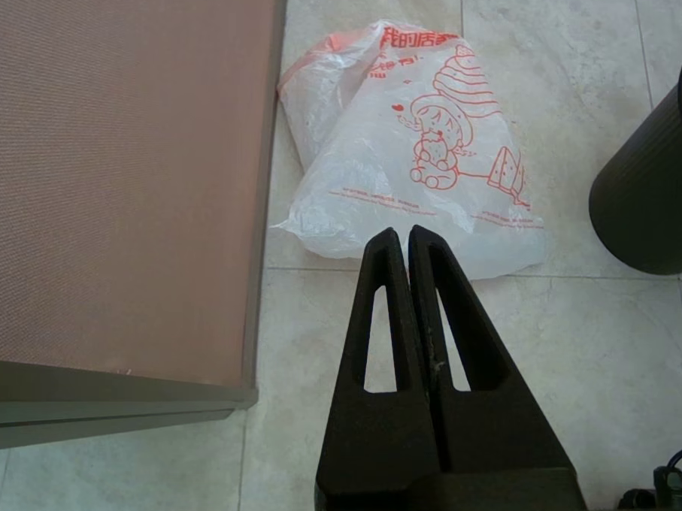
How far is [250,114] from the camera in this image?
618 millimetres

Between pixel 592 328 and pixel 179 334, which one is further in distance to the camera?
pixel 592 328

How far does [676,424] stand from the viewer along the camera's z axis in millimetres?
639

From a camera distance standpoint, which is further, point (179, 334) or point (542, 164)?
point (542, 164)

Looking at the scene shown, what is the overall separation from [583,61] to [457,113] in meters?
0.338

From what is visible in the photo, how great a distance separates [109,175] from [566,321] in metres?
0.614

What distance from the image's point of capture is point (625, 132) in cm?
78.7

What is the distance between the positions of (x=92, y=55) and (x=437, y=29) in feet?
2.407

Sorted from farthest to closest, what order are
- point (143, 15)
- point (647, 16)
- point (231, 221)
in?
point (647, 16) → point (231, 221) → point (143, 15)

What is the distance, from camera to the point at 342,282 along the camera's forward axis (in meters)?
0.702

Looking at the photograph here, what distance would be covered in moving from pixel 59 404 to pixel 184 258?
0.604 feet

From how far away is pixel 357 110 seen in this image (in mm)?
638

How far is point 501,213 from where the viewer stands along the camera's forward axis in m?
0.642

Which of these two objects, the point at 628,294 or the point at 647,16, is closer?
the point at 628,294

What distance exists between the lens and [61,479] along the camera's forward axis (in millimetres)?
637

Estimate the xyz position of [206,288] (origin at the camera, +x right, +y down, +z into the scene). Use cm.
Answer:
(-12.5, 3.1, 46.6)

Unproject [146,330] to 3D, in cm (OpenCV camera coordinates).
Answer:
(-13.2, 5.1, 34.0)

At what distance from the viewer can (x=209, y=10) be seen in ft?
1.507

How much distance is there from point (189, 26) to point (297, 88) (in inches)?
12.29

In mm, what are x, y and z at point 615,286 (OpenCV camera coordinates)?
(397, 45, 692)

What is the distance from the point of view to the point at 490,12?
88.1cm

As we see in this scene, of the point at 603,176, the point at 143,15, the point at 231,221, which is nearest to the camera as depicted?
the point at 143,15

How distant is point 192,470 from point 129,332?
0.391 meters
